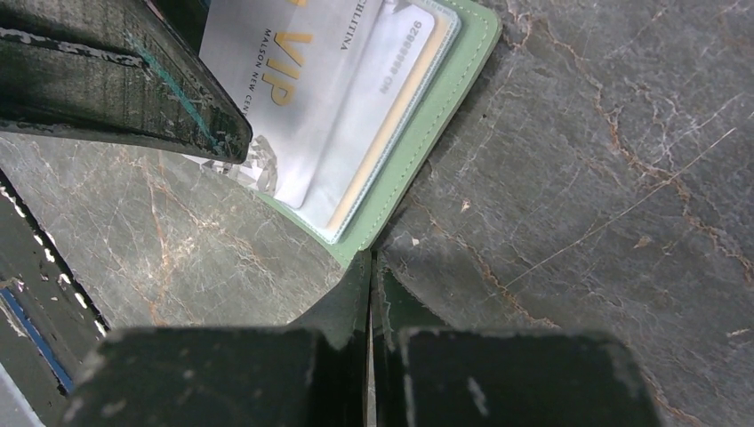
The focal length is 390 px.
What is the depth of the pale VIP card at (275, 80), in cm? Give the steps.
Real size ≈ 5.8 cm
Endpoints: (200, 51), (340, 105)
Apparent size = √((340 − 200)² + (105 − 51)²) = 150 px
Distance = focal length × real size ÷ apparent size = 390 × 5.8 ÷ 150 = 15.1 cm
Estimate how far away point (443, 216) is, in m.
0.145
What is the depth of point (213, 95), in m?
0.112
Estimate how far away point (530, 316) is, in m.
0.142
